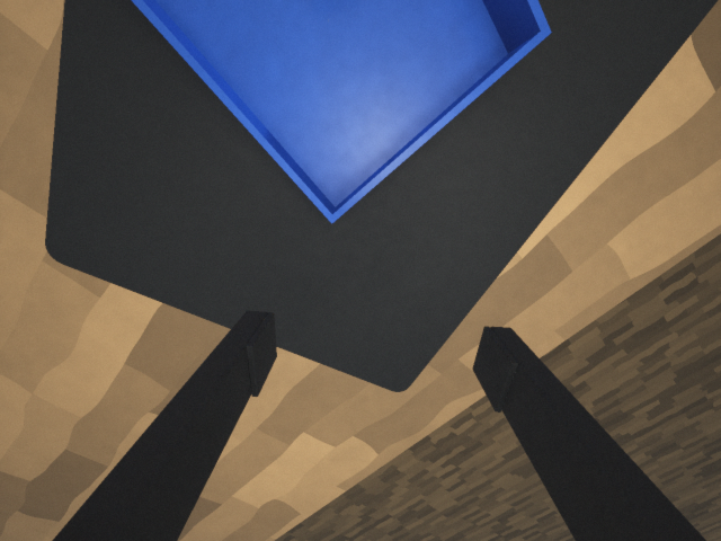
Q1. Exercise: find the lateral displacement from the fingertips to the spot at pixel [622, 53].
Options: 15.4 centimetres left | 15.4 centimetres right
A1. 15.4 centimetres right

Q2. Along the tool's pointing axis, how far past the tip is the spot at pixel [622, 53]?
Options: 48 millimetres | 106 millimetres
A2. 106 millimetres

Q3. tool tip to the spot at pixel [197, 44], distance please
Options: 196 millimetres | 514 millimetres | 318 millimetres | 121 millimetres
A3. 196 millimetres

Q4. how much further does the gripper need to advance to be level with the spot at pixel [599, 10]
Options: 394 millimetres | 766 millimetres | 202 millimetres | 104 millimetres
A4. 104 millimetres

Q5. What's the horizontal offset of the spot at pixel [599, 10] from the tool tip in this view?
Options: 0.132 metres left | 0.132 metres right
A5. 0.132 metres right

